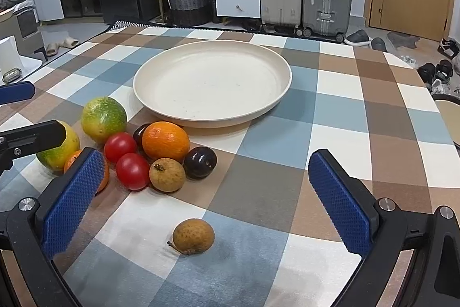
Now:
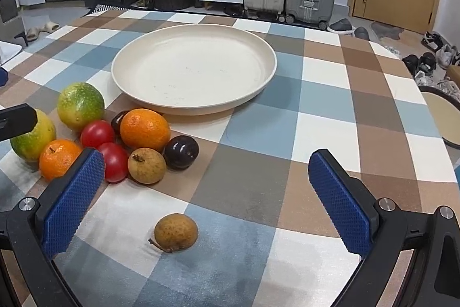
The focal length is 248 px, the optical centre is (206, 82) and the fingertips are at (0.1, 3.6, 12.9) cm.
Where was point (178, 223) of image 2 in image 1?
[196, 227]
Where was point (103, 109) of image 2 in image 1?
[125, 122]
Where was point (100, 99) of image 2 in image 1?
[123, 113]
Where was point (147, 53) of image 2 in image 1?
[166, 69]
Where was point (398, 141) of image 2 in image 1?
[410, 149]
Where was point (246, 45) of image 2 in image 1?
[262, 60]
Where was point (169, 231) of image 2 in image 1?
[187, 235]
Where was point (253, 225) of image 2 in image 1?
[266, 231]
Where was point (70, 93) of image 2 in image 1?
[93, 107]
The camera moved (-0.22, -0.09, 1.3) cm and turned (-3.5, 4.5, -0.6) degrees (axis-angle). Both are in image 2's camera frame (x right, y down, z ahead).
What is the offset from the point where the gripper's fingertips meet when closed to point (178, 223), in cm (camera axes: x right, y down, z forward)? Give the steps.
Same point in image 1: (196, 227)
Lens distortion: too large to triangulate
Estimated depth ≈ 13.5 cm
Right of the camera ≈ -1.7 cm
Down from the camera ≈ 8.7 cm
Offset = (right, down, depth) - fingertips = (-1.7, 8.7, 13.5) - (0.1, 3.6, 12.9) = (-1.8, 5.1, 0.6) cm
Is that point where the fingertips would close? no
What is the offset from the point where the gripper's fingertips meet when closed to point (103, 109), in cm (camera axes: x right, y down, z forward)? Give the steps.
Same point in image 1: (125, 122)
Lens distortion: small
Without the rotation = (125, 122) rotated by (3.5, -4.5, 0.6) degrees = (103, 107)
Shift in y = 107 - 109 = -2 px, too small to triangulate
Estimated depth ≈ 23.6 cm
Right of the camera ≈ -10.6 cm
Down from the camera ≈ 2.7 cm
Offset = (right, down, depth) - fingertips = (-10.6, 2.7, 23.6) - (0.1, 3.6, 12.9) = (-10.7, -0.9, 10.7) cm
Is that point where the fingertips would close? no
